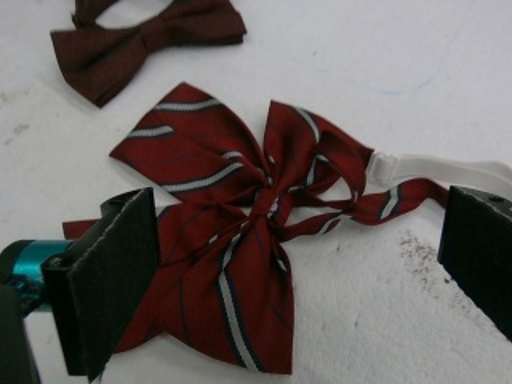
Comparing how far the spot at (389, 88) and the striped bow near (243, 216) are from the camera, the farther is the spot at (389, 88).
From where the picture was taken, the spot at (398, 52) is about 232 millimetres away.
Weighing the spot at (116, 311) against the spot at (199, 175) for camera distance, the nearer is the spot at (116, 311).
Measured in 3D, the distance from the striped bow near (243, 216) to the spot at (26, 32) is 224 millimetres.
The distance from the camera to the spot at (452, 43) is 236 millimetres.
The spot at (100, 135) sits 199 millimetres from the camera.
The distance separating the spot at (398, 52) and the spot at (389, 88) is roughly 39 millimetres.
